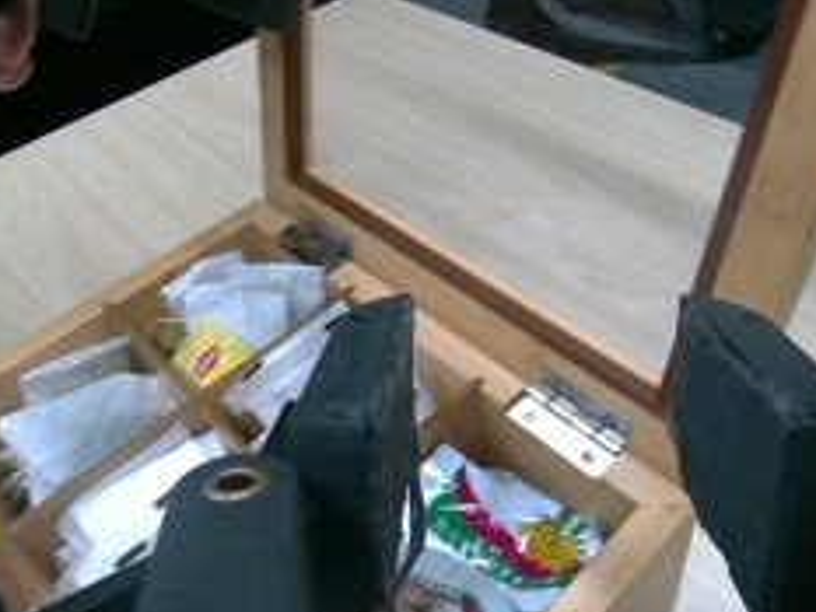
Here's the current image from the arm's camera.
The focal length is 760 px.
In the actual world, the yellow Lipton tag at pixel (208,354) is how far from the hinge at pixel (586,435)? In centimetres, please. 15 centimetres
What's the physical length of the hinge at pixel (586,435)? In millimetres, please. 37 millimetres
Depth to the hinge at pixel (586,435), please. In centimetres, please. 24 centimetres
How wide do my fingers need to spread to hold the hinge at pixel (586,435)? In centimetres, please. 2 centimetres
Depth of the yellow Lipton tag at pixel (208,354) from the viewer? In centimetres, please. 29 centimetres
